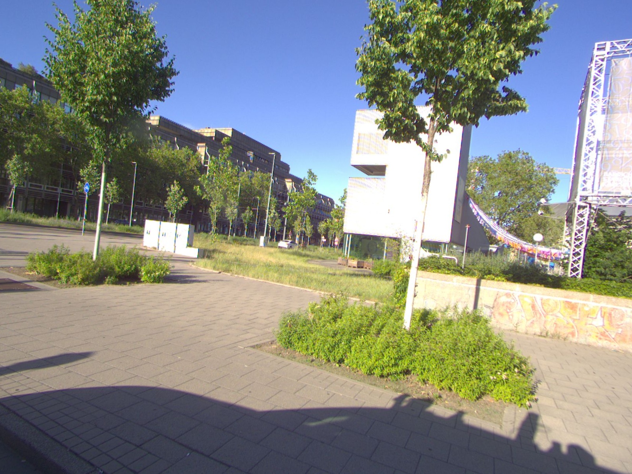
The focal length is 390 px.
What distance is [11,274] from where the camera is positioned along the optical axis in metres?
7.76

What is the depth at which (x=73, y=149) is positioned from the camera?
220ft

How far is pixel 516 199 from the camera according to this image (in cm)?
6601

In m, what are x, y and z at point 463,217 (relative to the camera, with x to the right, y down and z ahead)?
(13.43, -1.71, 36.05)

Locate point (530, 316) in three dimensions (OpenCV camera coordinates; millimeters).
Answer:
(4301, 1535, 7880)

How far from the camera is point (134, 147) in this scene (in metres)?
8.96

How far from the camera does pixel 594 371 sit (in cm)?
559

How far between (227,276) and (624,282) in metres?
12.9

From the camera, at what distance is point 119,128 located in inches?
349

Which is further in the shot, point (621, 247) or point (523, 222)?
point (523, 222)

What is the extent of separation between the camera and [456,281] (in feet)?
28.2

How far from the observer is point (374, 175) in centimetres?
3966

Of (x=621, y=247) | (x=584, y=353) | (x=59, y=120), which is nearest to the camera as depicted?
(x=584, y=353)

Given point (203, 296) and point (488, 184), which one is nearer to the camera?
point (203, 296)

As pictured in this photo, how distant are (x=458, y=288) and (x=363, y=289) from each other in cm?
293

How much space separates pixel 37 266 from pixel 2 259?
9.64 ft

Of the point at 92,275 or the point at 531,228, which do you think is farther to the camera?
the point at 531,228

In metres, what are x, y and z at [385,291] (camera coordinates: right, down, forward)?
(1.91, 1.46, 10.72)

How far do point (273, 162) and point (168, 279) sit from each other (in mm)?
27450

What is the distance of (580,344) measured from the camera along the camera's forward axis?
291 inches

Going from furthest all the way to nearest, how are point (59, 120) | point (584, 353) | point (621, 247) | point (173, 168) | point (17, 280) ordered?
1. point (173, 168)
2. point (59, 120)
3. point (621, 247)
4. point (17, 280)
5. point (584, 353)

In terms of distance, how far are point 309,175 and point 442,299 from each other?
3058cm

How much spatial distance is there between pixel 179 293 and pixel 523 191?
6928 cm
